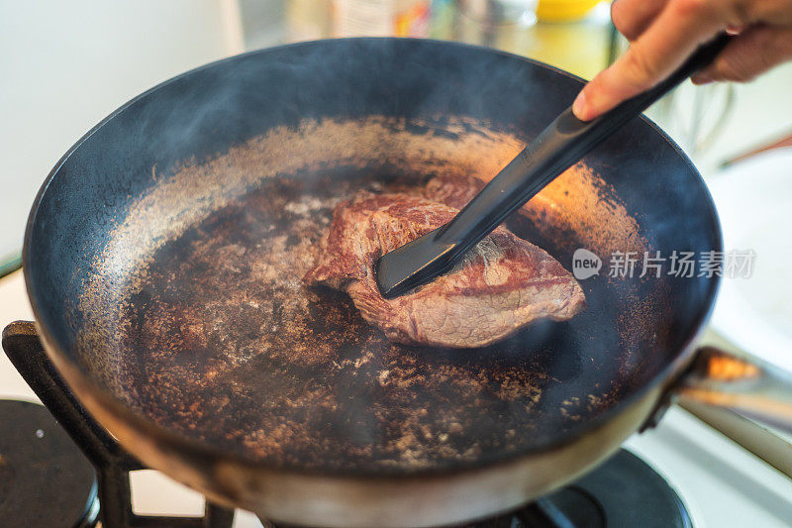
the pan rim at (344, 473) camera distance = 32 centimeters.
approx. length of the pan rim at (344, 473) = 25 centimeters.
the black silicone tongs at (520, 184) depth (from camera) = 43 centimeters.
